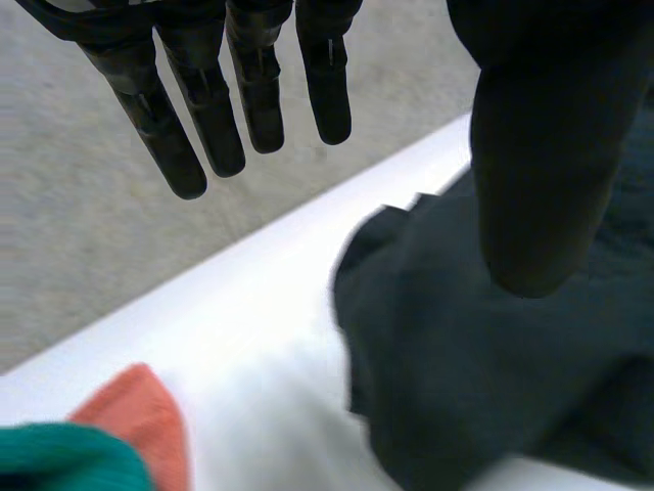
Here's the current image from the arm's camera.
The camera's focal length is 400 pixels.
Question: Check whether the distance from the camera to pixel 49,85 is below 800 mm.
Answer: yes

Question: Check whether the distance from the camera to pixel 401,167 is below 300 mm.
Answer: no

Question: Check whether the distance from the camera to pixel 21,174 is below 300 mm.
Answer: no

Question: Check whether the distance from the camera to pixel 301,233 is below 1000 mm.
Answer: yes

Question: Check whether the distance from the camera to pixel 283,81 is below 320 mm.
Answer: no

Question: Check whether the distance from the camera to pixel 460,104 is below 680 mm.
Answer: no

